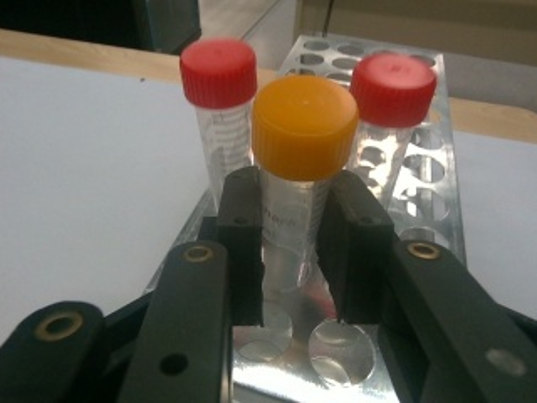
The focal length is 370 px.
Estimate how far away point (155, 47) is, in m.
1.548
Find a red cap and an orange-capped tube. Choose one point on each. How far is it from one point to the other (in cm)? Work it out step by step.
Red cap: pixel (217, 61), depth: about 9.6 cm
Orange-capped tube: pixel (304, 113), depth: about 6.1 cm
Gap across the image: about 2.9 cm
Depth gap = 9.6 - 6.1 = 3.5 cm
Straight-line distance = sqrt(gap across the image^2 + depth gap^2) = sqrt(2.9^2 + 3.5^2) = 4.5 cm
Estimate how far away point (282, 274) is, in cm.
9.4
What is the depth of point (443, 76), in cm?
23.1
